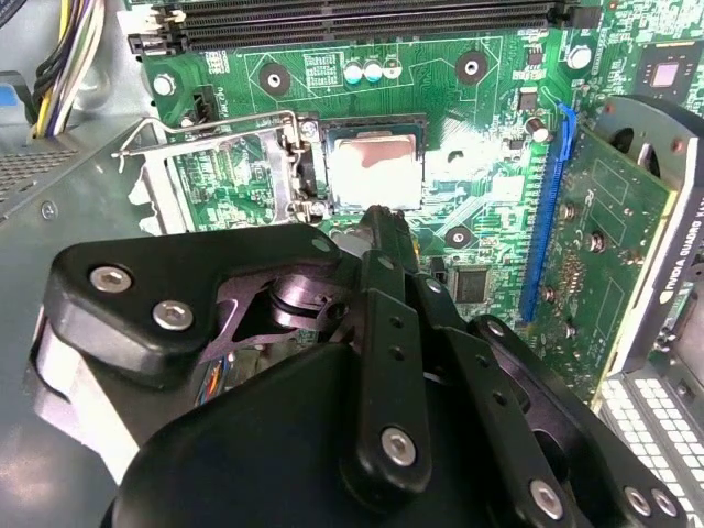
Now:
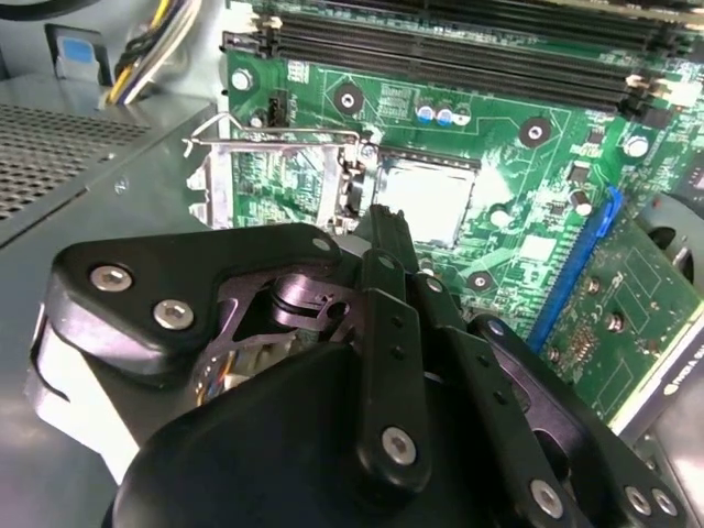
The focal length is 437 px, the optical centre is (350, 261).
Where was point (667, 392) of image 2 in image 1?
[663, 300]
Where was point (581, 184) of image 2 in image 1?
[533, 110]
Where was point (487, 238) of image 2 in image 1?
[454, 190]
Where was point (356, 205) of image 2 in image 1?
[313, 187]
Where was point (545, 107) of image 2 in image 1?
[474, 38]
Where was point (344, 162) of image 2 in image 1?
[287, 144]
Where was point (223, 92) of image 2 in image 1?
[152, 104]
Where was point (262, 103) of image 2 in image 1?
[190, 104]
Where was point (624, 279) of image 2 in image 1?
[595, 195]
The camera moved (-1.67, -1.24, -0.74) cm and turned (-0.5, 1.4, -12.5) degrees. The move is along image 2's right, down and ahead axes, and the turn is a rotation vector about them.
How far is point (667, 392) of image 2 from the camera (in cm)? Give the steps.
Same point in image 1: (663, 300)
Lens distortion: small
With the camera's turn undone = (663, 300) rotated by (0.5, -1.4, 12.5) degrees = (632, 360)
Disparity in x = 632 - 667 = -35 px
Pixels from centre = 632 - 350 = 282 px
Depth = (focal length · move right - pixels from centre · move ahead) / disparity = (437 · (-1.67) - 282 · (-0.74)) / (-35) = (-729.79 - (-208.68)) / (-35) = -521.11 / (-35) = 14.9 cm
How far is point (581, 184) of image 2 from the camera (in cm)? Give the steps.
Same point in image 1: (533, 110)
Lens distortion: small
With the camera's turn undone = (533, 110) rotated by (0.5, -1.4, 12.5) degrees = (550, 149)
Disparity in y = 149 - 184 = -35 px
Pixels from centre = 149 - 261 = -112 px
Depth = (focal length · move down - pixels from centre · move ahead) / disparity = (437 · (-1.24) - (-112) · (-0.74)) / (-35) = (-541.88 - 82.88) / (-35) = -624.76 / (-35) = 17.9 cm
